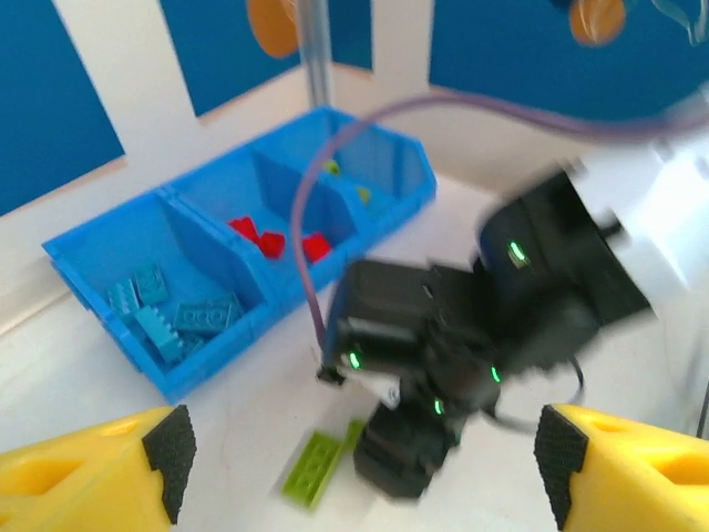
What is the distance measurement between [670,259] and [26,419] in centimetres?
58.8

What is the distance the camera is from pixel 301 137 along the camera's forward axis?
2.318ft

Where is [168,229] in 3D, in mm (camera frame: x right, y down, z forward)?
(-255, -48, 595)

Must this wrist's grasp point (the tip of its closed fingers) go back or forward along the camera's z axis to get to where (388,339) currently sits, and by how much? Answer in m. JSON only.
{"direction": "forward", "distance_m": 0.153}

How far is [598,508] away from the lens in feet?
0.232

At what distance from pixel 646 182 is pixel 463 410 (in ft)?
0.570

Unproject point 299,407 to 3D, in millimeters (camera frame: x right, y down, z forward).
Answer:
(-59, 150, 459)

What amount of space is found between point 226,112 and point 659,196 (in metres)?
0.679

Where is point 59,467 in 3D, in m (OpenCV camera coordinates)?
(-0.049, 0.034, 0.072)

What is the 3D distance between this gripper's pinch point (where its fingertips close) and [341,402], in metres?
0.384

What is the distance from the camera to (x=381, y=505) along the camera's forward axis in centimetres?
38.7

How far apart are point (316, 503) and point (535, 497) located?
0.197 metres

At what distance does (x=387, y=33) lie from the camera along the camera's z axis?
0.716m

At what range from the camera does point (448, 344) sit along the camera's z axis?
9.54 inches

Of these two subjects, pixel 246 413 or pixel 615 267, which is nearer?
pixel 615 267

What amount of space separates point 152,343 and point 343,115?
44.5 cm

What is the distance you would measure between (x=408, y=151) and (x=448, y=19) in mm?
207

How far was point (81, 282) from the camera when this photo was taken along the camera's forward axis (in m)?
0.455

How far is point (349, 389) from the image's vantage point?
1.551 feet

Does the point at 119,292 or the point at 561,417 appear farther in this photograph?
the point at 119,292

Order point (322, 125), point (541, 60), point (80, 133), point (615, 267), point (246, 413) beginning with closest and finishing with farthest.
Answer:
1. point (615, 267)
2. point (246, 413)
3. point (80, 133)
4. point (541, 60)
5. point (322, 125)

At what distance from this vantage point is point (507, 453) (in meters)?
0.414

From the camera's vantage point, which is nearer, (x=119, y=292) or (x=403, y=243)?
(x=119, y=292)

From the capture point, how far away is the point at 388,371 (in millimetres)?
257

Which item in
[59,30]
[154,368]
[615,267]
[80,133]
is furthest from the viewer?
[80,133]

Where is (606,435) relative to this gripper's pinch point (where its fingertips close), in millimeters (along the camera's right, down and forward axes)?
(41, -6, -20)

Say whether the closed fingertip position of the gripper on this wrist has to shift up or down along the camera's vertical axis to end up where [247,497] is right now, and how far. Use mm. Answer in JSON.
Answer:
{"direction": "down", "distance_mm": 178}
